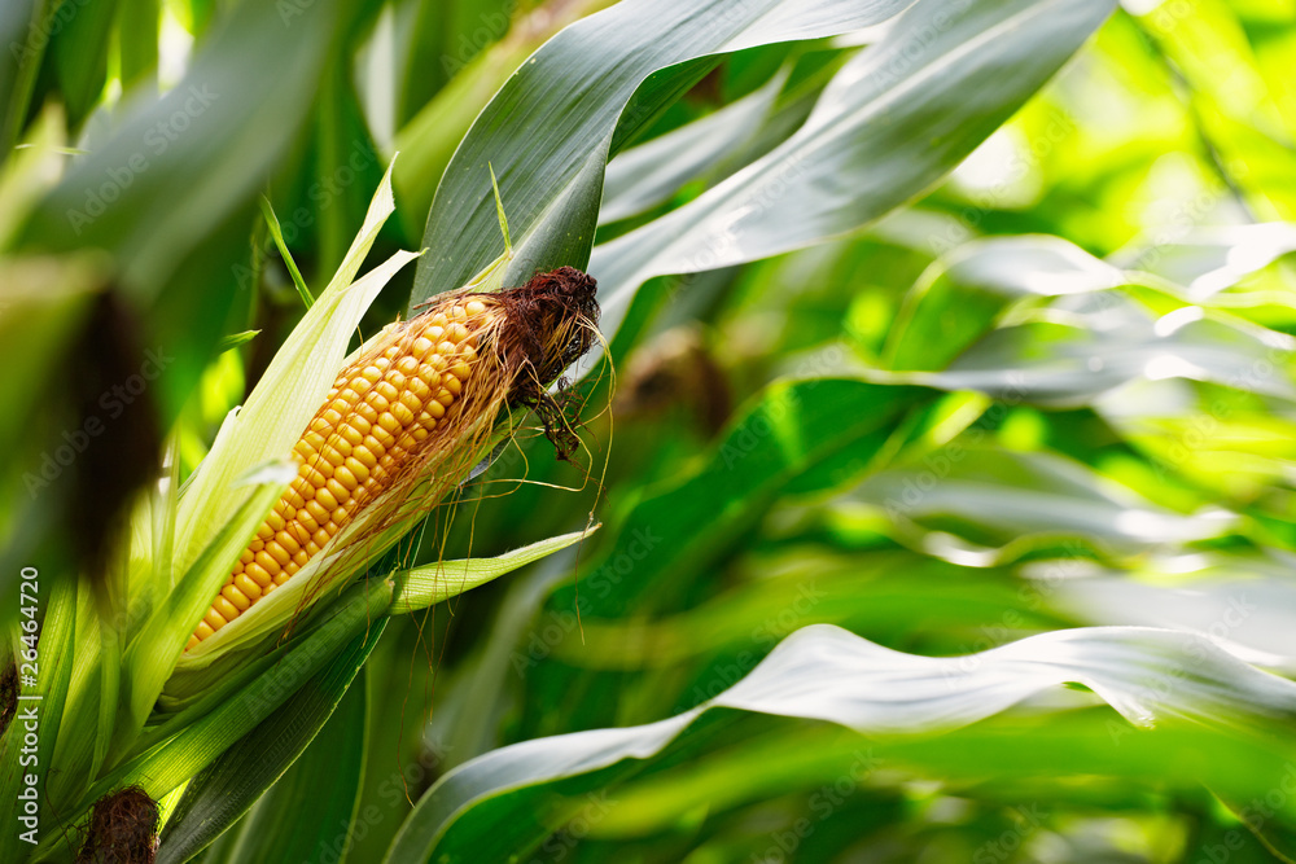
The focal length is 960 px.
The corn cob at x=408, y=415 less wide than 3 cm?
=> no
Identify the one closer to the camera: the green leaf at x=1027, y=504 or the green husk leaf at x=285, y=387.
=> The closer one is the green husk leaf.
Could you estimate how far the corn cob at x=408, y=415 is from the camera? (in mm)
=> Roughly 330 mm from the viewpoint.
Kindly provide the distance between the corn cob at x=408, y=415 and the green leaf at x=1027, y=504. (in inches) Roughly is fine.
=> It's about 19 in.
